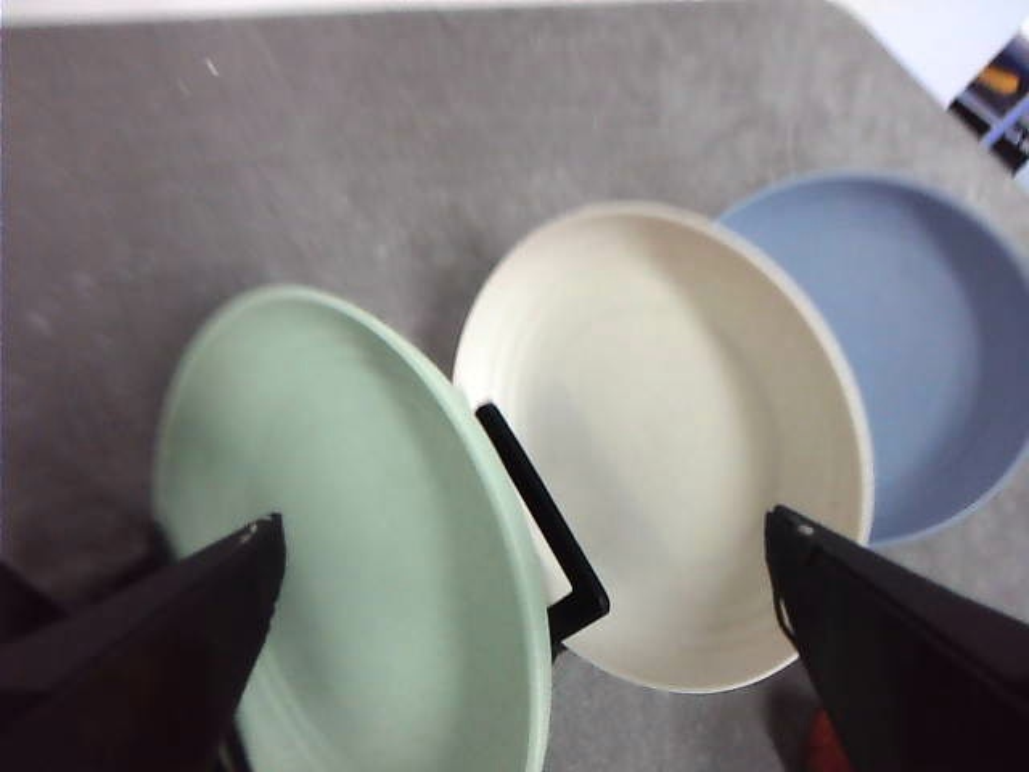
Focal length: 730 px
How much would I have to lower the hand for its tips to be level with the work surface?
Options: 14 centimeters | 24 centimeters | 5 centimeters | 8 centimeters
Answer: 24 centimeters
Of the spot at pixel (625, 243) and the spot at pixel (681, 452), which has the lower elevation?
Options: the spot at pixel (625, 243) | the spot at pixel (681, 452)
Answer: the spot at pixel (681, 452)
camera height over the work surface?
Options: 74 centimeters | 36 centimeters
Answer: 36 centimeters
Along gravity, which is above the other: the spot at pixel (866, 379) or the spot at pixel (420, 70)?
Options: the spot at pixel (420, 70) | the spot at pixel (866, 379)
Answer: the spot at pixel (866, 379)
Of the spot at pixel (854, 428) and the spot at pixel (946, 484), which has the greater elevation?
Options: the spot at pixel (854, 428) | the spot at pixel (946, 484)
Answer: the spot at pixel (854, 428)
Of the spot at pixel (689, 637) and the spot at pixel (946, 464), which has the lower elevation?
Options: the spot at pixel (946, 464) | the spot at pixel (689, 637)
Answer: the spot at pixel (689, 637)
